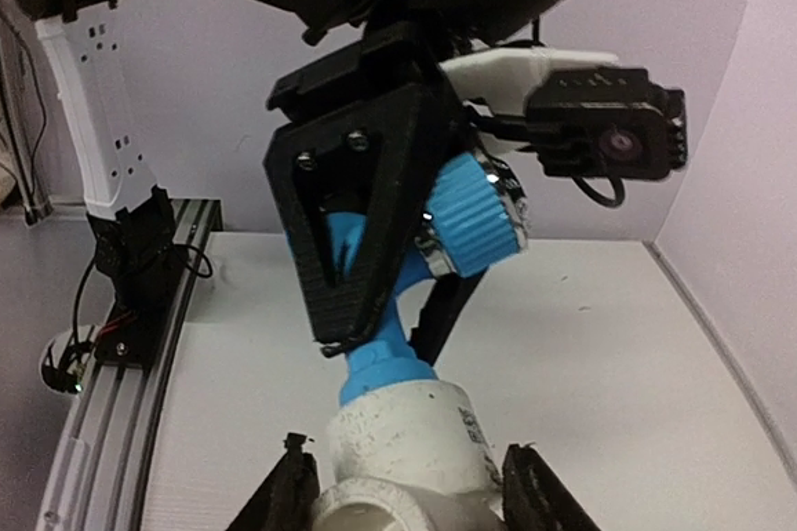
**Question:** Compute the depth of the white pipe fitting at column 415, row 491 in camera coordinates.
**Answer:** About 8 centimetres from the camera.

